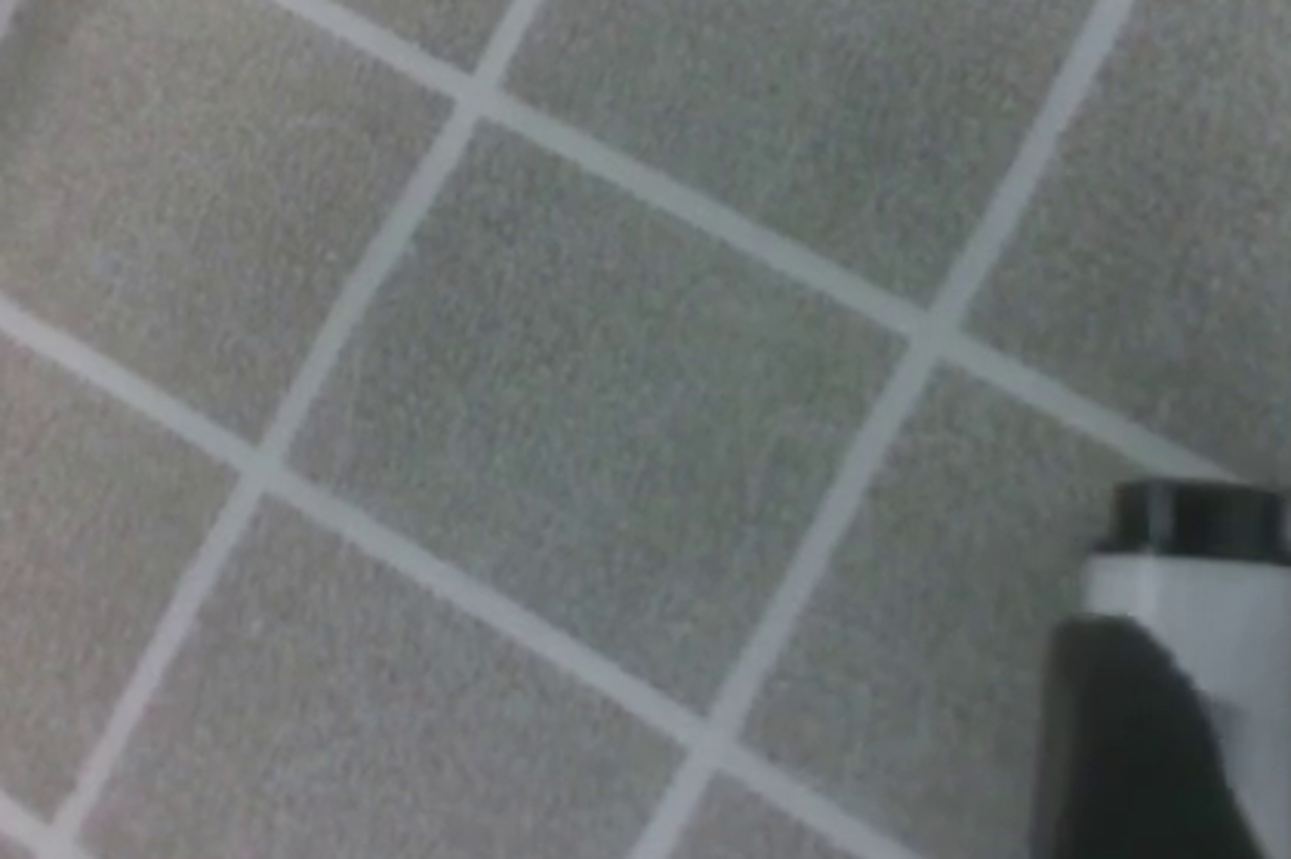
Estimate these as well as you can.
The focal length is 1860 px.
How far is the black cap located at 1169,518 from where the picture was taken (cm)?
About 14.3 centimetres
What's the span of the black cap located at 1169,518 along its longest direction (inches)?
About 0.5 inches
